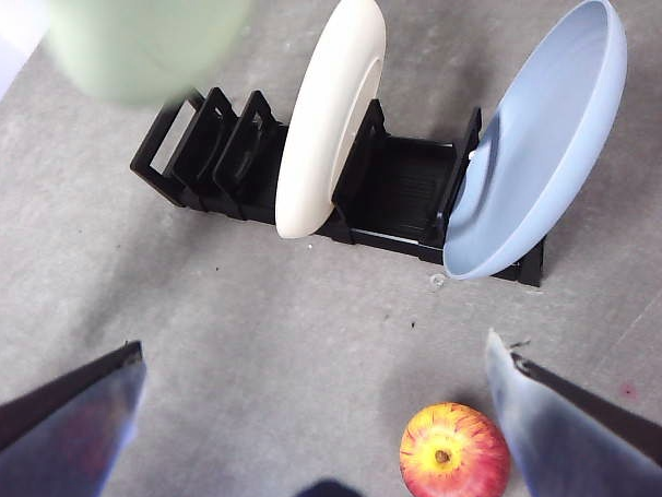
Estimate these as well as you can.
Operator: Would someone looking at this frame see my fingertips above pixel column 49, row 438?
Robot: yes
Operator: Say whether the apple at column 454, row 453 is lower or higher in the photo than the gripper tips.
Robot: lower
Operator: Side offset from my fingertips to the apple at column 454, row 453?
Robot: right: 1.6 cm
